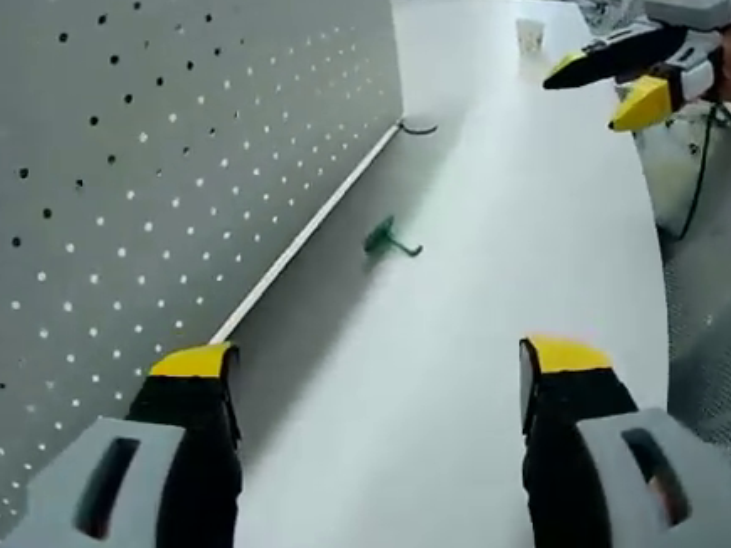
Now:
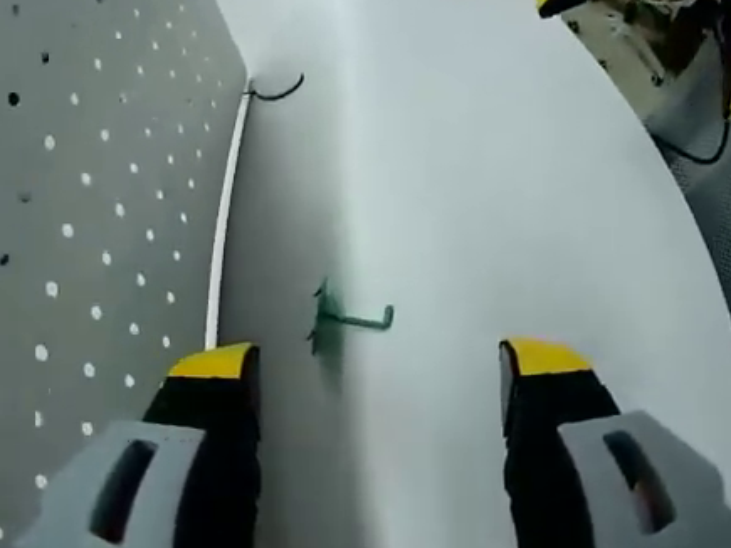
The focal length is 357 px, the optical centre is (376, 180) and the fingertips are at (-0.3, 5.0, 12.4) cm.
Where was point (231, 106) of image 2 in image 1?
[381, 128]
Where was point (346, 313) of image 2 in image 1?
[396, 238]
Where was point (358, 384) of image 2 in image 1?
[384, 276]
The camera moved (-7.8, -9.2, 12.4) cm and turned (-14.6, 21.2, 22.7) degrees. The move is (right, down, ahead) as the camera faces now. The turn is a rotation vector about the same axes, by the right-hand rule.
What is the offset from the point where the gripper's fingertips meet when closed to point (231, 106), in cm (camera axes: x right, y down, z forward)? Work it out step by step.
Same point in image 1: (381, 128)
Lens distortion: too large to triangulate
Depth by eye: about 28.9 cm
Right of the camera: about -12.7 cm
Down from the camera: about -6.5 cm
From the fingertips = (right, down, depth) - fingertips = (-12.7, -6.5, 28.9) - (-0.3, 5.0, 12.4) = (-12.4, -11.5, 16.5) cm
Between the fingers? no
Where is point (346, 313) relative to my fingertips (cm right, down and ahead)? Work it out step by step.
Same point in image 1: (396, 238)
Lens distortion: small
Corrected for the turn = (396, 238) rotated by (14.6, -21.2, -22.7) degrees = (267, 163)
Parallax in y = 163 - 313 = -150 px
Pixels from centre = 163 - 180 = -17 px
Depth = (focal length * move down - pixels from centre * move ahead) / parallax = (357 * (-9.2) - (-17) * 12.4) / (-150) = (-3284.4 - (-210.8)) / (-150) = -3073.6 / (-150) = 20.5 cm
Right of the camera: about -1.8 cm
Down from the camera: about 8.0 cm
From the fingertips = (right, down, depth) - fingertips = (-1.8, 8.0, 20.5) - (-0.3, 5.0, 12.4) = (-1.5, 3.0, 8.1) cm
Between the fingers? no
